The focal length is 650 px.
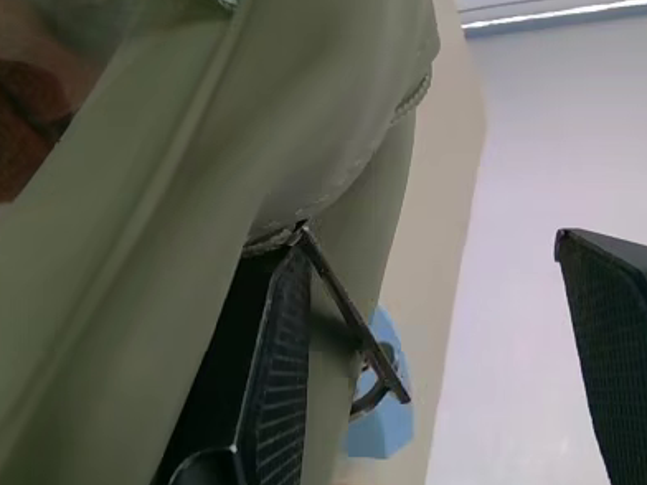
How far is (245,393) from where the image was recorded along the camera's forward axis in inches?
2.48

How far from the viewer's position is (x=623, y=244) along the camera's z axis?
8.5 centimetres

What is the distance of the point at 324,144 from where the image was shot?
7.8 centimetres

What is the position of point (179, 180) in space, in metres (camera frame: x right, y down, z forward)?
(-0.015, -0.006, 0.067)

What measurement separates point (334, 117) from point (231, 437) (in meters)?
0.04

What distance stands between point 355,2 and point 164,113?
0.096 ft

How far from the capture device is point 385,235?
0.12 m

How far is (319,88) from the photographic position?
7.7 centimetres

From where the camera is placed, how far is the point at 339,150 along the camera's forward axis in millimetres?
82

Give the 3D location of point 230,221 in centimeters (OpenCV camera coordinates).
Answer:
(-1.0, -0.2, 6.9)

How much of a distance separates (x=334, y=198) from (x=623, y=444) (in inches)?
1.91

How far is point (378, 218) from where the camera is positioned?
117 millimetres

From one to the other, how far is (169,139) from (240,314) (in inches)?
0.77

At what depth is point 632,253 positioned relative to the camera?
8.0 cm

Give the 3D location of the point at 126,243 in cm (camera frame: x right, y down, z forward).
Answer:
(-1.9, 0.0, 6.4)

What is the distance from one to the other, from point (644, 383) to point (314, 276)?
47mm

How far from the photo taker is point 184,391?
0.206 ft
